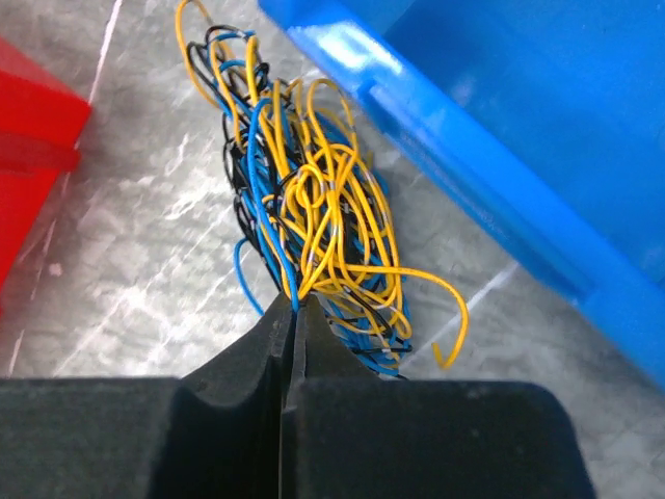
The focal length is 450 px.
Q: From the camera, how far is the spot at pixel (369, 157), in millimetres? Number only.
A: 172
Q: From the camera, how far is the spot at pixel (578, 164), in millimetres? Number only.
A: 154
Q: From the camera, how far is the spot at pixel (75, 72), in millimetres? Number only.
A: 203
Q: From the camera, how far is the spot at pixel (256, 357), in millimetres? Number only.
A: 90
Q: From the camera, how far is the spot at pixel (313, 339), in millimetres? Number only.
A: 101
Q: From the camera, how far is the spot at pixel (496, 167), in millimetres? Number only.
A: 110
